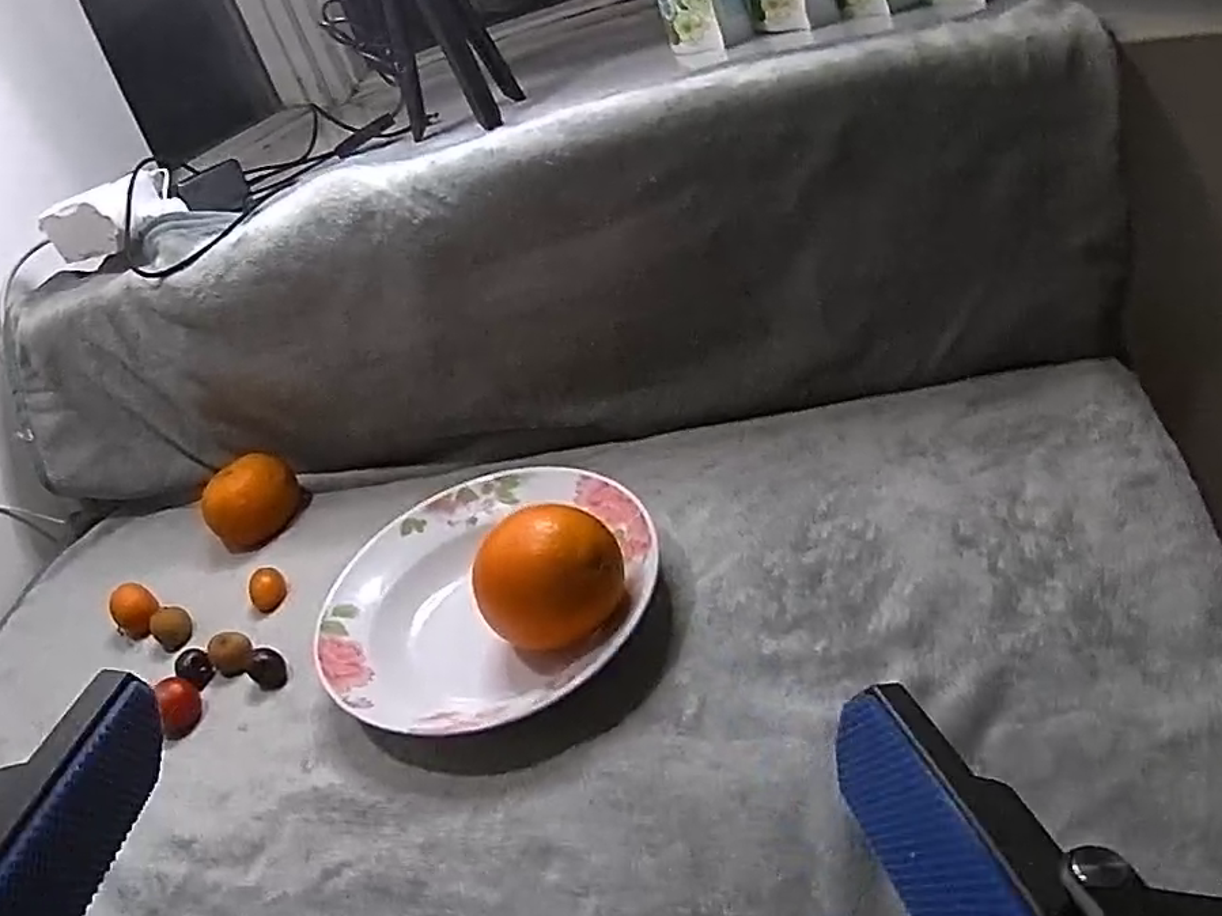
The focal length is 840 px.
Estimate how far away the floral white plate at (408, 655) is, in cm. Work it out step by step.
Real size ≈ 18.0 cm
Edges: (322, 685), (652, 520)
Apparent size = √((652 − 322)² + (685 − 520)²) = 369 px
Depth = focal length × real size ÷ apparent size = 840 × 18.0 ÷ 369 = 41.0 cm
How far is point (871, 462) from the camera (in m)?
0.410
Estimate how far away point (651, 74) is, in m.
0.530
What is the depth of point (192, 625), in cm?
52.3
